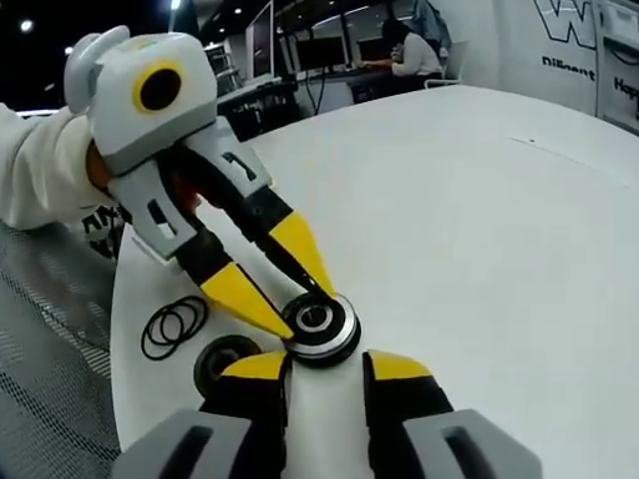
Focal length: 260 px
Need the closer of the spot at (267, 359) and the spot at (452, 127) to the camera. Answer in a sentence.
Measured from the camera, the closer of the spot at (267, 359) and the spot at (452, 127) is the spot at (267, 359).
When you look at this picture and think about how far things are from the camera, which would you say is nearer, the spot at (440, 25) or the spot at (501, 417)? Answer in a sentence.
Of the spot at (440, 25) and the spot at (501, 417), the one in front from the camera's view is the spot at (501, 417).
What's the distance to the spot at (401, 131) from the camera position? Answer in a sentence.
Along the camera's viewing axis, the spot at (401, 131) is 39.7 centimeters out.
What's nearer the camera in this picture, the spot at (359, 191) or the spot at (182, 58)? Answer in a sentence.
Of the two, the spot at (359, 191) and the spot at (182, 58), the one nearest the camera is the spot at (182, 58).
